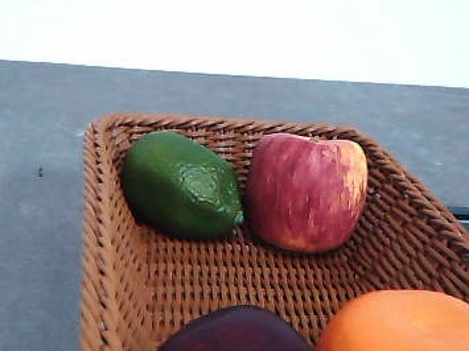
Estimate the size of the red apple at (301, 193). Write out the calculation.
Real size ≈ 6.6 cm
Endpoints: (248, 187), (363, 200)
Apparent size = sqrt((363 - 248)^2 + (200 - 187)^2) = 116 px
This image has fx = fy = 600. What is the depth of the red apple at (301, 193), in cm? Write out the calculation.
Distance = focal length * real size / apparent size = 600 * 6.6 / 116 = 34.1 cm
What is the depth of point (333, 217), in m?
0.340
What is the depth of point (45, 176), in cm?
45.6
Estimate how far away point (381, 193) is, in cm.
37.2
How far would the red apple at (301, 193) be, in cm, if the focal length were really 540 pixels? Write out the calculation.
Distance = focal length * real size / apparent size = 540 * 6.6 / 116 = 30.7 cm
